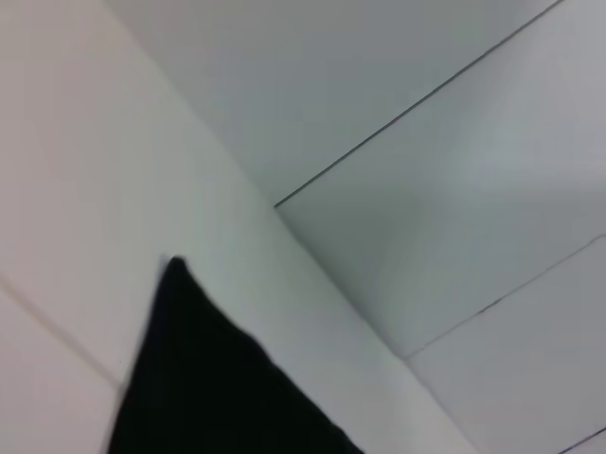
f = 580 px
1. In this image, is the spot at pixel (234, 61) over 110 centimeters away from the camera? True or false?
false
2. How far is the spot at pixel (41, 121) from me, looking through this camera?
approx. 43.4 centimeters
3. what is distance of the spot at pixel (222, 54) to the camera
approx. 82.3 centimeters
4. Please determine whether the spot at pixel (451, 353) is closer to the camera than the spot at pixel (428, 116). True or false?
false
5. Less than 50 centimeters from the camera: is that where the spot at pixel (128, 360) is? True or false?
true
6. how far is the spot at pixel (530, 246) from the spot at pixel (234, 61) in real life
approx. 56.6 centimeters
7. In this picture, how far from the camera is the spot at pixel (530, 246)?
approx. 96.6 centimeters
